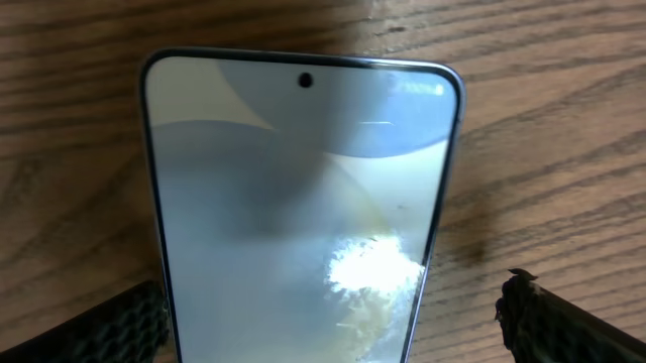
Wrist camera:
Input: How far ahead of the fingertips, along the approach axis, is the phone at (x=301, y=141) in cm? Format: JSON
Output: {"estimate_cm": 0.8}
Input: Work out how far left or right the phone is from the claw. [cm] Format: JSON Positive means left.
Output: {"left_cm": 0.5}
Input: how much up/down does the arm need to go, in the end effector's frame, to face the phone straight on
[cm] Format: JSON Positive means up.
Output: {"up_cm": 4.5}
